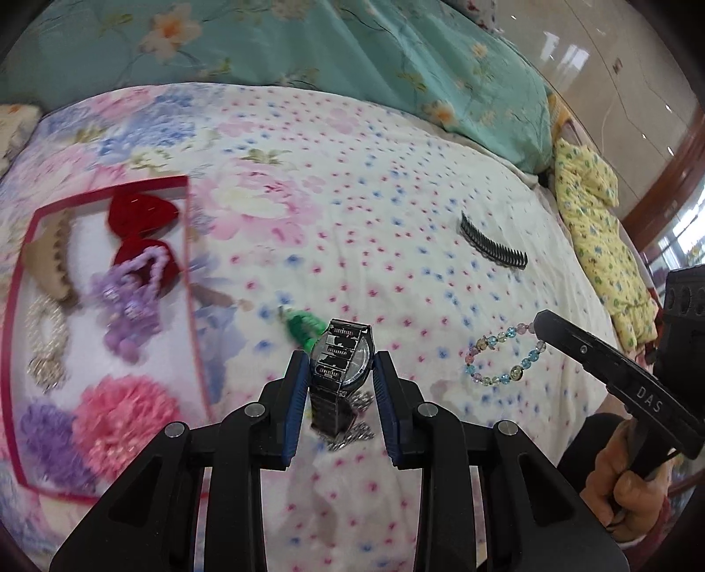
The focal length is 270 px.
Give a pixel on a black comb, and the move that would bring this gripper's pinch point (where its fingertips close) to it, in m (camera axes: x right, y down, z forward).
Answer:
(491,247), offset (0.225, -0.098, 0.228)

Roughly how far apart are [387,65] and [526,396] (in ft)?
1.88

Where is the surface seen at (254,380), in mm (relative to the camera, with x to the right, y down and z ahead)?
(-66, 71, 197)

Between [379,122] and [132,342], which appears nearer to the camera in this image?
[132,342]

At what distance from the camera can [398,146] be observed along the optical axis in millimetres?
448

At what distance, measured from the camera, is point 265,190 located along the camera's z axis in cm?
30.1

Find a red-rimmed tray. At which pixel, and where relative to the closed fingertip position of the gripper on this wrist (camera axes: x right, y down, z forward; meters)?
(183, 247), offset (-0.147, -0.074, 0.093)

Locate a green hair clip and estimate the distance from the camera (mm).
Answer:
[304,328], 224 mm

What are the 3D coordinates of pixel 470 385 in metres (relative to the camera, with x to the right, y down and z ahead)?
(0.129, 0.095, 0.236)

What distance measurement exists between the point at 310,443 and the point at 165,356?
133 mm

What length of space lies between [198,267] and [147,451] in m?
0.20

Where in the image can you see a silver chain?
(357, 429)

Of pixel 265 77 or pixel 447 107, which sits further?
pixel 447 107

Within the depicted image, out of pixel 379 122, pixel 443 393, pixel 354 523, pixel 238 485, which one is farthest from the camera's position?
pixel 379 122

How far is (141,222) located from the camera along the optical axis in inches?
7.98

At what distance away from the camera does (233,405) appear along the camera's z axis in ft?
0.59

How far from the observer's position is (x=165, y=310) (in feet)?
0.63

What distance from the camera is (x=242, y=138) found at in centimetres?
32.7

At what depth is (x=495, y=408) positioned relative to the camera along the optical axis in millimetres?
225

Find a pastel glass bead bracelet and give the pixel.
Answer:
[502,357]

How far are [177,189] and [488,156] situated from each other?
707 millimetres

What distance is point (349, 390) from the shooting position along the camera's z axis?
114 mm
